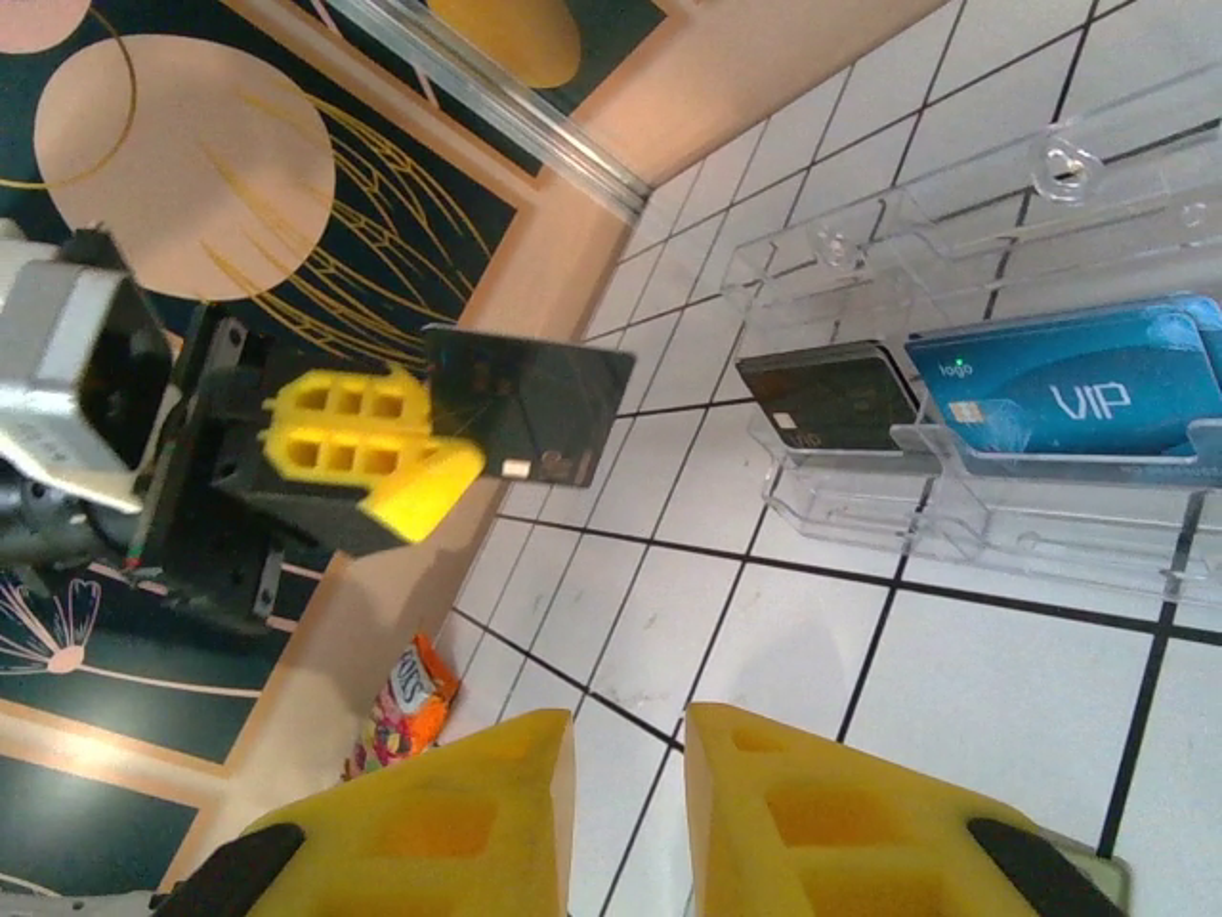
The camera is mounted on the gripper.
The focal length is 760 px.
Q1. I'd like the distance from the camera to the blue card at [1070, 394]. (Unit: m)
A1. 0.217

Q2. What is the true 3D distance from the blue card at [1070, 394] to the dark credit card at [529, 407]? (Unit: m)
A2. 0.156

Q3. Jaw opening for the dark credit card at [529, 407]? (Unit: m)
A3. 0.051

